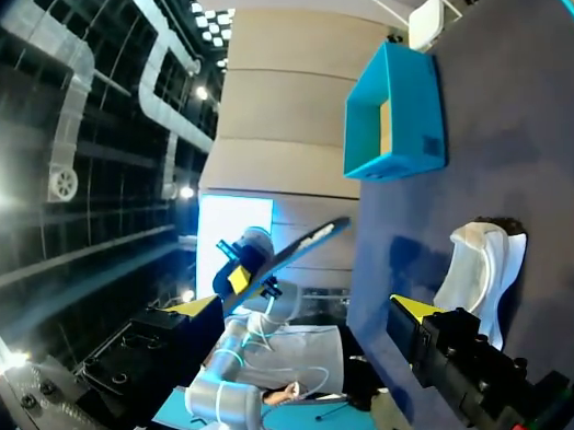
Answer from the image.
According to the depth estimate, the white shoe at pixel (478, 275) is 25 centimetres from the camera.
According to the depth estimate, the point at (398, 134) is 40 centimetres from the camera.
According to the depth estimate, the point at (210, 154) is 219 centimetres from the camera.
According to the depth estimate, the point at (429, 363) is 6 centimetres from the camera.
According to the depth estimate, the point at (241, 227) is 194 centimetres from the camera.
